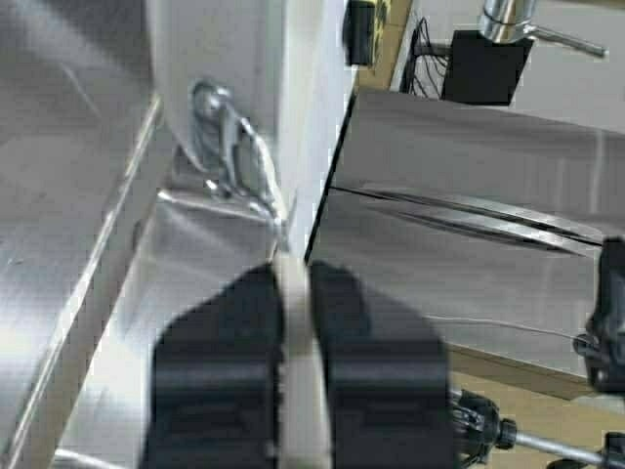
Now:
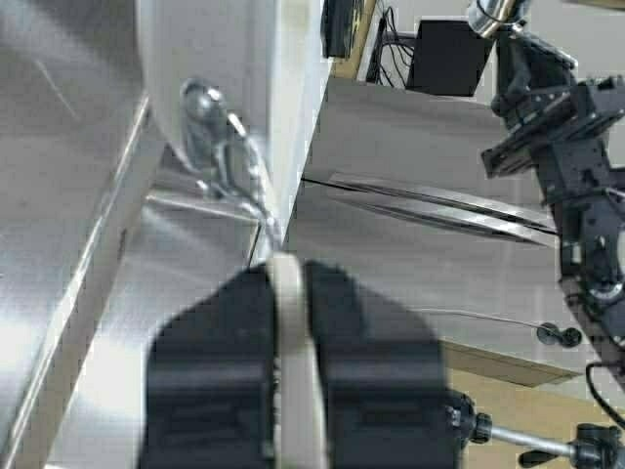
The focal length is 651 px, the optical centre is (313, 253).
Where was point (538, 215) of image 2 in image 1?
[569, 223]
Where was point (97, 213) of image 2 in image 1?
[109, 206]
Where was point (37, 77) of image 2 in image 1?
[58, 81]
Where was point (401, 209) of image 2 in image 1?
[432, 217]
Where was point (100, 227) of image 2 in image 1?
[111, 220]
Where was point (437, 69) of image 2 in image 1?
[470, 78]
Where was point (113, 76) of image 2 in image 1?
[128, 79]
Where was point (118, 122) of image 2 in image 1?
[132, 122]
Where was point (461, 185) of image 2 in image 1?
[492, 193]
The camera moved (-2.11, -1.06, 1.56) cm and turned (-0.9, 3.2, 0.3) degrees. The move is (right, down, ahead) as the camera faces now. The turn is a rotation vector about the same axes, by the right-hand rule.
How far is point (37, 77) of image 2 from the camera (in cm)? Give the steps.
Match in image 1: (58, 81)
Lens distortion: small
With the camera's turn undone = (58, 81) rotated by (0.9, -3.2, -0.3) degrees = (13, 67)
Parallax in x = 13 - 37 = -24 px
Pixels from centre = 13 - 313 = -300 px
Depth = (focal length * move right - pixels from centre * move ahead) / parallax = (651 * (-2.11) - (-300) * 1.56) / (-24) = (-1373.61 - (-468)) / (-24) = -905.61 / (-24) = 37.7 cm
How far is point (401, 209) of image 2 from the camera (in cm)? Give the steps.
Match in image 1: (432, 217)
Lens distortion: small
With the camera's turn undone = (432, 217) rotated by (0.9, -3.2, -0.3) degrees = (395, 207)
Parallax in x = 395 - 401 = -6 px, too small to triangulate
Depth by eye ~ 213.3 cm
